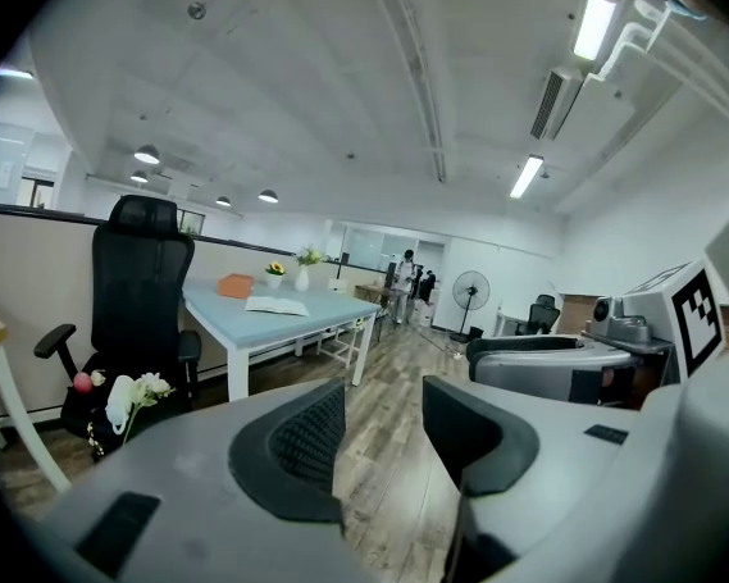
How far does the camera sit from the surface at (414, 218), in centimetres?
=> It's 409.4 centimetres away.
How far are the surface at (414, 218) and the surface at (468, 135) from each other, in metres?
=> approx 2.056 metres
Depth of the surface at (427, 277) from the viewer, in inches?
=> 174.9 inches from the camera.
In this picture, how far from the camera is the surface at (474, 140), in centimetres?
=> About 234.9 centimetres from the camera.
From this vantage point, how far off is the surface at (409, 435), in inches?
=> It's about 44.7 inches away.
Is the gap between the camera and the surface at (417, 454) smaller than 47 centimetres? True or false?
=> False
